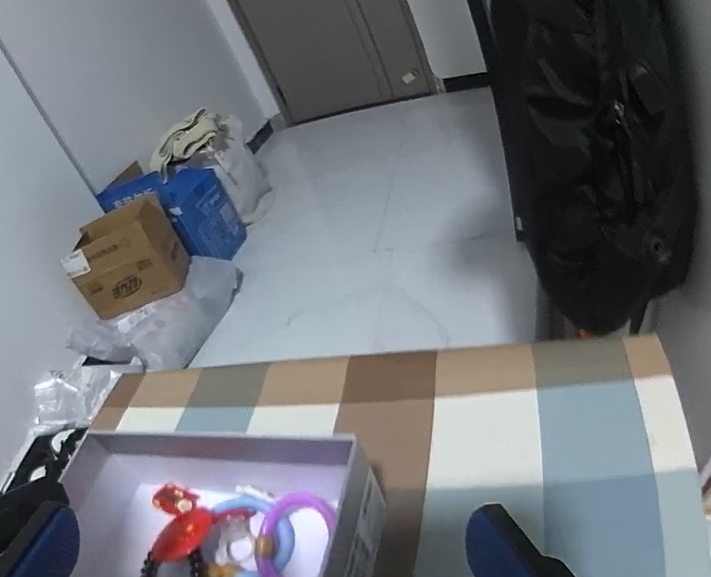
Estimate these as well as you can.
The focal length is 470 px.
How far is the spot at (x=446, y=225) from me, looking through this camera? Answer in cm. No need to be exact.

Along the camera's viewing axis, the spot at (x=446, y=225) is 125 cm out.

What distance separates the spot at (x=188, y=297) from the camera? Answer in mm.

The distance between the lens and the spot at (x=188, y=297) is 1116 mm.

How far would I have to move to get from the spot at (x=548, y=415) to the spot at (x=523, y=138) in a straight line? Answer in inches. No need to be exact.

The distance separating the spot at (x=548, y=415) and the spot at (x=523, y=138) is roughly 11 in.

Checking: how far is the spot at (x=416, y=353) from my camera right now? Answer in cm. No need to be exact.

The range from the camera to the spot at (x=416, y=353) is 32 cm.

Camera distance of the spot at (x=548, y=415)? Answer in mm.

The z-distance from the camera to the spot at (x=548, y=415) is 246 mm.

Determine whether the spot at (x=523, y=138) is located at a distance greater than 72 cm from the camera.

nope

